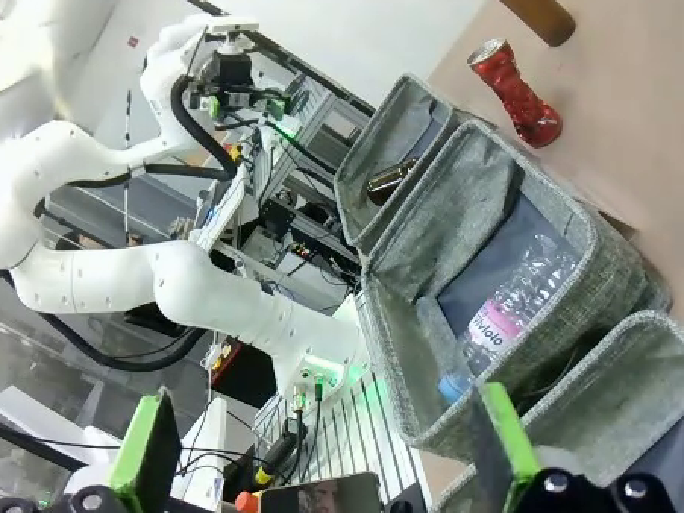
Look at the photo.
Depth comparison of the point at x=275, y=179 and the point at x=613, y=257: the farther is the point at x=275, y=179.
Looking through the camera, the point at x=543, y=293 is about 48.4 centimetres away.
Relative to the camera, the point at x=270, y=40 sits at a depth of 177.5 centimetres.
In this photo, of the point at x=287, y=304 and the point at x=666, y=351, the more distant one is the point at x=287, y=304.
From the lens, the point at x=307, y=264 is about 262.6 centimetres away.
The distance from the point at x=543, y=293 to the point at x=270, y=40 is 156.4 centimetres.
